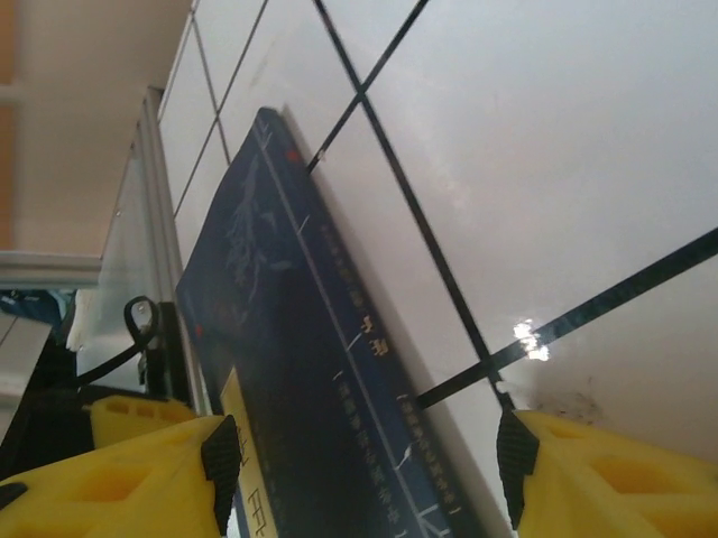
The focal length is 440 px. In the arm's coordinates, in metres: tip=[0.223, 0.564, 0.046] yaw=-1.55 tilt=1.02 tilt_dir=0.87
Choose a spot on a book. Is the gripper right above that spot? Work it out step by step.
Book: pixel (304, 371)
Where the gripper would land: (466, 416)
Error right in the image: about -0.062 m
Error up in the image: about 0.008 m
Image right, in the arm's axes = (cos(yaw), sin(yaw)) = (cos(-1.55), sin(-1.55)) = (0.021, -1.000)
Image up, in the arm's axes = (-sin(yaw), cos(yaw)) = (1.000, 0.021)
Move = error right * image right + error up * image up = -0.062 * (0.021, -1.000) + 0.008 * (1.000, 0.021) = (0.007, 0.062) m
New position = tip + move = (0.223, 0.564) + (0.007, 0.062) = (0.230, 0.626) m
Length of the move = sqrt(0.007^2 + 0.062^2) = 0.062 m
Lined up (within 0.02 m)? 0.062 >= 0.02, so no
